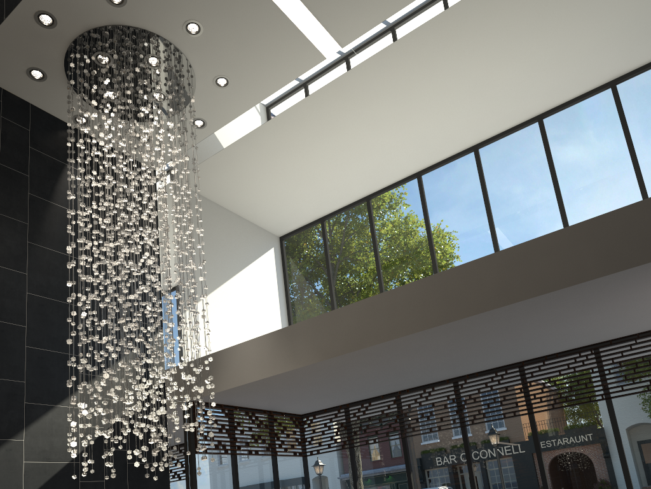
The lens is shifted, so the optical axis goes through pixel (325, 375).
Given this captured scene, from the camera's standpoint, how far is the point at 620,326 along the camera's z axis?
576 cm

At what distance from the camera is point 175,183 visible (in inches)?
206

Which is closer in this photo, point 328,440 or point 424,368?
point 424,368

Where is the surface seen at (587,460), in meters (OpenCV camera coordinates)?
(3.00, 0.96, 6.27)

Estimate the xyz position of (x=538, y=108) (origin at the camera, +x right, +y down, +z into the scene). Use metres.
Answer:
(2.72, -3.42, 7.00)

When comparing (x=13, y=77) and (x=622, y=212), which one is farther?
(x=13, y=77)

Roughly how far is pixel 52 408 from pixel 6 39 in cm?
353

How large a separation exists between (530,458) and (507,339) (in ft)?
5.71

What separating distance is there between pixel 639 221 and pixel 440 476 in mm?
4047

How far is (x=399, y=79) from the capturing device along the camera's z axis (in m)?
6.26

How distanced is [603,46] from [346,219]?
396 cm

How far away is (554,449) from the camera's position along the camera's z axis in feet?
21.3

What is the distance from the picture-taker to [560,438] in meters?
6.46

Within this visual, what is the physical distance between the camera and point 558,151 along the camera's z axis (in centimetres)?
694

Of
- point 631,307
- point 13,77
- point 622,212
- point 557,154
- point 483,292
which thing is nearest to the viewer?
point 622,212

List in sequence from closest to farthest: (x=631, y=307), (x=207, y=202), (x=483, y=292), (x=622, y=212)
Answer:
(x=622, y=212) < (x=483, y=292) < (x=631, y=307) < (x=207, y=202)

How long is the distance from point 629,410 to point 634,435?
28cm

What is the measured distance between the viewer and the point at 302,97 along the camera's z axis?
635 cm

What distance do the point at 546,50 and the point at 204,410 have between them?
18.8ft

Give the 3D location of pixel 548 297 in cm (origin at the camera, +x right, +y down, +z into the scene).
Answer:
(188, -66, 461)

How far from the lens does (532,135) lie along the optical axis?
23.5 ft

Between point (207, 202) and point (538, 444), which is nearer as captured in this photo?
point (538, 444)

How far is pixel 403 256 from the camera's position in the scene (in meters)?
8.02
